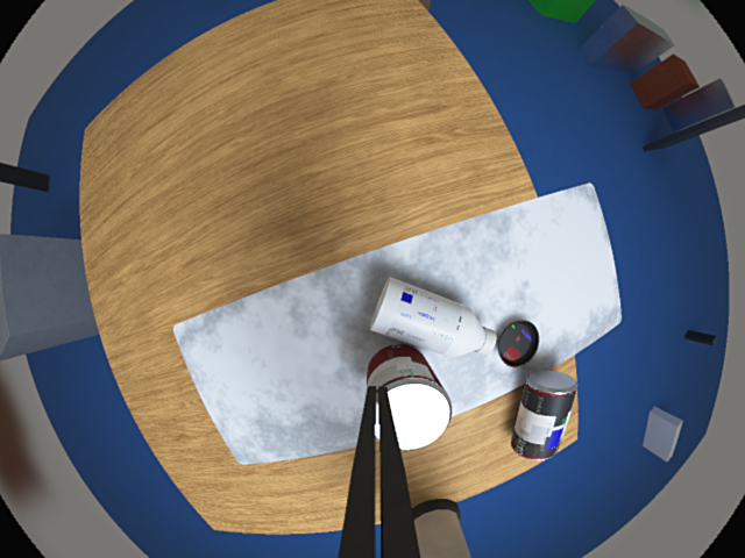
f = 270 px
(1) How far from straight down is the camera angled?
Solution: 2 degrees.
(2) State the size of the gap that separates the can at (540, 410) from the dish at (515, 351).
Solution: 18 mm.
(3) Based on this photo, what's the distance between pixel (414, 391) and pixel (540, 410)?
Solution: 191 mm.
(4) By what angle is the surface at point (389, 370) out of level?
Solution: 90 degrees.
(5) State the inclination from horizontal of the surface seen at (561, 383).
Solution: 89 degrees.
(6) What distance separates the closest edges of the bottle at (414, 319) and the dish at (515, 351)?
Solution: 22 mm.
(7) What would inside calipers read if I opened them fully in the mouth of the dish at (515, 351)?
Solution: 59 mm.
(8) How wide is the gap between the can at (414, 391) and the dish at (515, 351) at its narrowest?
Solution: 89 mm.
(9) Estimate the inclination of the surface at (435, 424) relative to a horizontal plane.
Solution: 0 degrees.
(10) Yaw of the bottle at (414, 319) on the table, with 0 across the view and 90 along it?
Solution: 21 degrees.
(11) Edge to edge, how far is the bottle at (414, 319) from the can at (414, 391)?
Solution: 8 mm.
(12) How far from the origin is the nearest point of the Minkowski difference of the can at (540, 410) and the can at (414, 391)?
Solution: 128 mm.
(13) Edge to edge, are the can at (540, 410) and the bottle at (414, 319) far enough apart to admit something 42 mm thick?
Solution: Yes.
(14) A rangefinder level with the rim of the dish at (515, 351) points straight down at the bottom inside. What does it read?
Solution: 11 mm.
